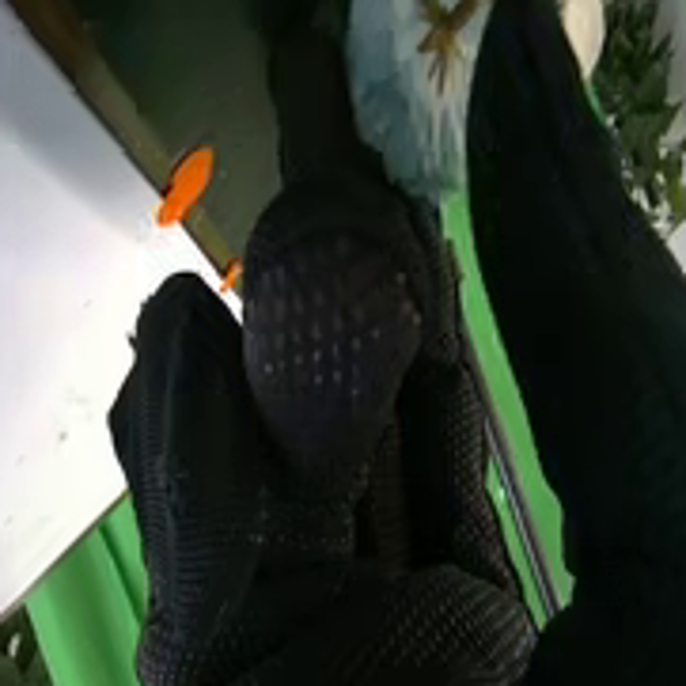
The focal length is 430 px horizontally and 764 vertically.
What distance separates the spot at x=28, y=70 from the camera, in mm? 72
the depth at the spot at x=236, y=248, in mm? 189
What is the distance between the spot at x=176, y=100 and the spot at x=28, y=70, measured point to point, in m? 0.034
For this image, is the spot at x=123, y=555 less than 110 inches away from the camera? yes
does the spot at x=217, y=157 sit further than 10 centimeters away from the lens yes
